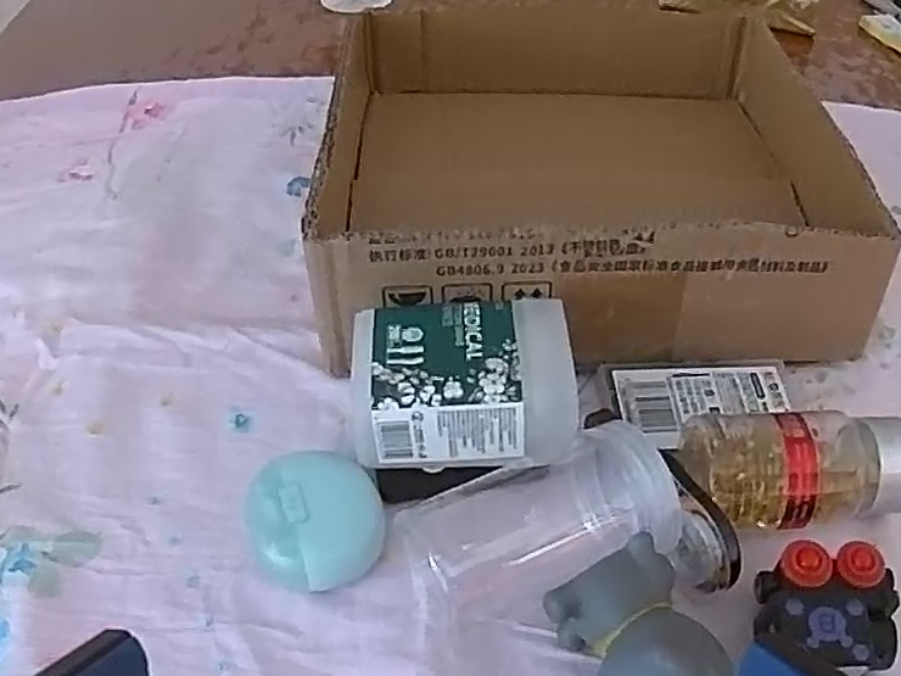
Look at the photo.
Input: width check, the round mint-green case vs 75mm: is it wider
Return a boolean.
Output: false
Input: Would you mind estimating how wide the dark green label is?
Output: 55mm
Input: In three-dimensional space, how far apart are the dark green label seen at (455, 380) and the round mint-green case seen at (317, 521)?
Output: 71mm
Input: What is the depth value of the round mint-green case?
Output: 324mm
